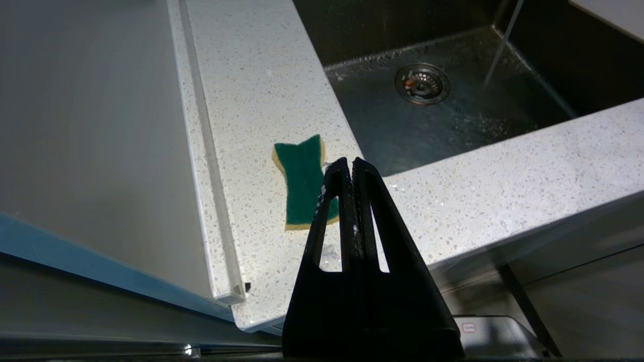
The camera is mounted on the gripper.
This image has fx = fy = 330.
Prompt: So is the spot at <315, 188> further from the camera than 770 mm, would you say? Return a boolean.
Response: false

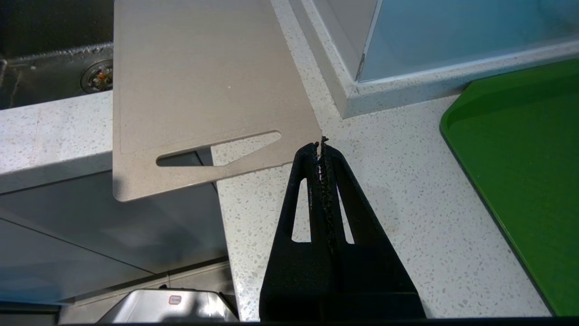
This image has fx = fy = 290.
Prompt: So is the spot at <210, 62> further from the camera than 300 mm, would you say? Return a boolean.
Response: true

